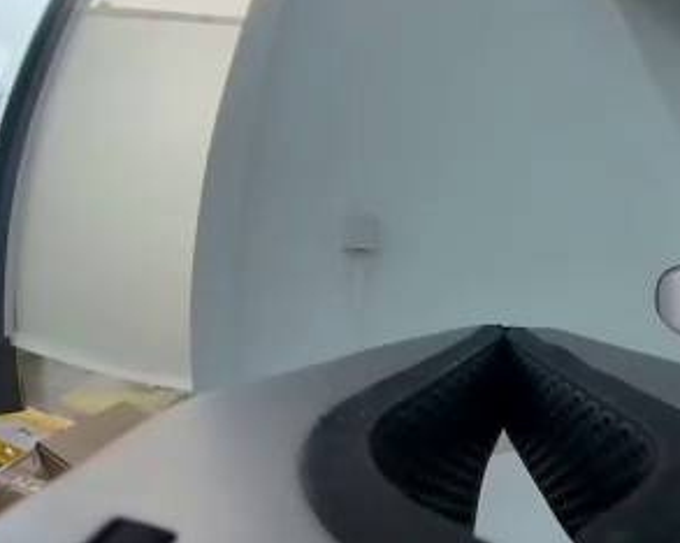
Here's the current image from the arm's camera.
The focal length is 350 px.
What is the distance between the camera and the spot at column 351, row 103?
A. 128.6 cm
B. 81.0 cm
B

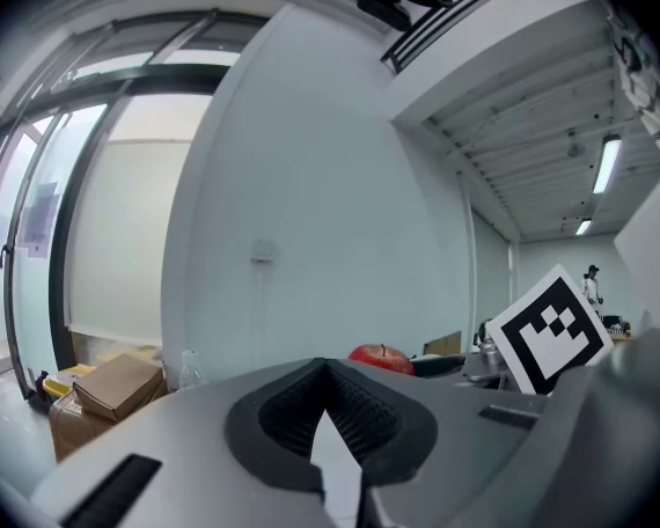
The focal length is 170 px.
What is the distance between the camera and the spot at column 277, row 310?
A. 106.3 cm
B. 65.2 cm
B

